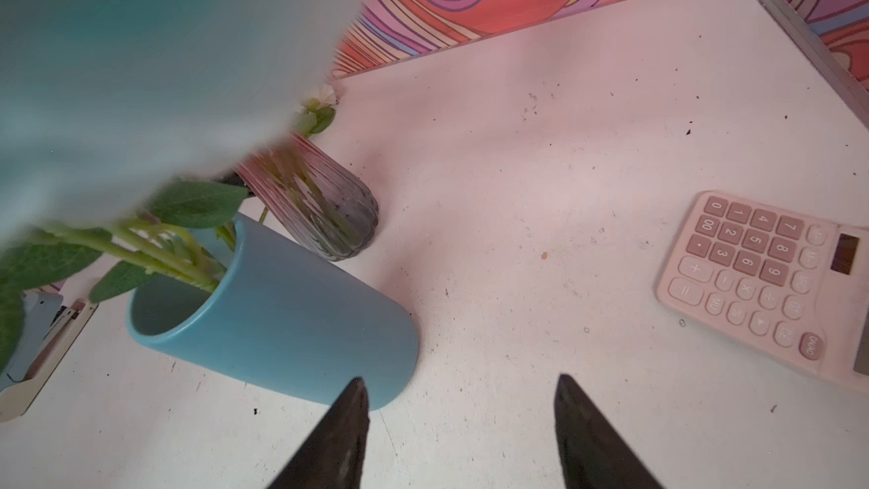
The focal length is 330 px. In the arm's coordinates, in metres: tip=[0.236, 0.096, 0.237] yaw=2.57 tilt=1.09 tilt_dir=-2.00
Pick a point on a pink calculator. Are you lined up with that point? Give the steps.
Pink calculator: at (799, 289)
Where the gripper would land, going straight down: (530, 431)
Offset right in the image ≈ 0.216 m
Offset up in the image ≈ 0.084 m
Image right, in the arm's axes = (cos(yaw), sin(yaw)) = (cos(2.57), sin(2.57)) = (-0.841, 0.541)
Image up, in the arm's axes = (-sin(yaw), cos(yaw)) = (-0.541, -0.841)
Move = offset right × image right + offset up × image up = 0.216 × (-0.841, 0.541) + 0.084 × (-0.541, -0.841) = (-0.227, 0.046) m
Goal = tip + move = (0.236, 0.096) + (-0.227, 0.046) = (0.009, 0.142) m
Length of the move = √((-0.227)² + 0.046²) = 0.232 m
Lined up (within 0.02 m)? 0.232 ≥ 0.02, so no
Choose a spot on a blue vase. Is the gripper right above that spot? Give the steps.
Blue vase: at (286, 320)
Where the gripper would land, going straight down: (530, 431)
Offset right in the image ≈ -0.118 m
Offset up in the image ≈ 0.044 m
Image right, in the arm's axes = (cos(yaw), sin(yaw)) = (cos(2.57), sin(2.57)) = (-0.841, 0.541)
Image up, in the arm's axes = (-sin(yaw), cos(yaw)) = (-0.541, -0.841)
Move = offset right × image right + offset up × image up = -0.118 × (-0.841, 0.541) + 0.044 × (-0.541, -0.841) = (0.075, -0.101) m
Goal = tip + move = (0.236, 0.096) + (0.075, -0.101) = (0.311, -0.005) m
Length of the move = √(0.075² + (-0.101)²) = 0.126 m
Lined up (within 0.02 m)? 0.126 ≥ 0.02, so no
